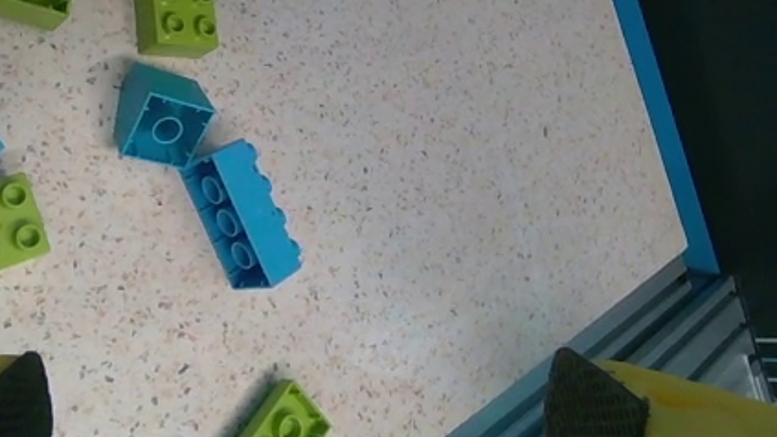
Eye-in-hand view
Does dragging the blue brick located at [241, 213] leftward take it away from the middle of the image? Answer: yes
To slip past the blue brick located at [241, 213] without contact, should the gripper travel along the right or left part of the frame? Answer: right
